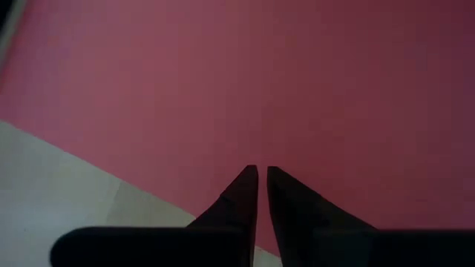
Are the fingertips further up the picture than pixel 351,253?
yes
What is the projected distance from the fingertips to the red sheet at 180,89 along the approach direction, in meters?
0.043
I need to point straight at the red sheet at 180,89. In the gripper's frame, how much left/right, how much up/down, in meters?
left 0.044, then up 0.033
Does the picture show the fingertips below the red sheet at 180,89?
yes
